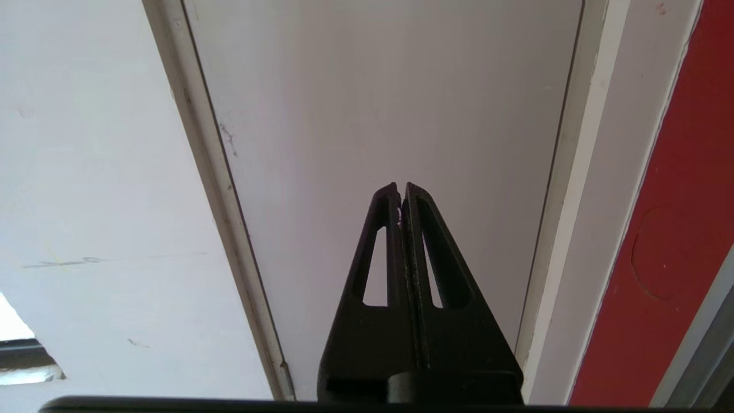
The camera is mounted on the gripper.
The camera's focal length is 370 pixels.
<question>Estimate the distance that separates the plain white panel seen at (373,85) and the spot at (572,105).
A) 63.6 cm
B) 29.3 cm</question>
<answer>B) 29.3 cm</answer>
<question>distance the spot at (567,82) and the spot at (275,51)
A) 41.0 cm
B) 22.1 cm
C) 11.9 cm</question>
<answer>A) 41.0 cm</answer>
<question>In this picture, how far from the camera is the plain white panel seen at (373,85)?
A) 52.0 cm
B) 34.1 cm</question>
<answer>A) 52.0 cm</answer>
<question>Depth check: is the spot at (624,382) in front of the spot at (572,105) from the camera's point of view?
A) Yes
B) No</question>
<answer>B) No</answer>
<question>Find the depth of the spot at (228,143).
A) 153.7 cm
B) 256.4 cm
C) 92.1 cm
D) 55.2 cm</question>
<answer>D) 55.2 cm</answer>
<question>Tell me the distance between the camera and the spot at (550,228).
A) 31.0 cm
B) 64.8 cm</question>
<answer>B) 64.8 cm</answer>
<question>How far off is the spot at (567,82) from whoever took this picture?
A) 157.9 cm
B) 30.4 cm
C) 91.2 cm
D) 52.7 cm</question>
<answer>D) 52.7 cm</answer>
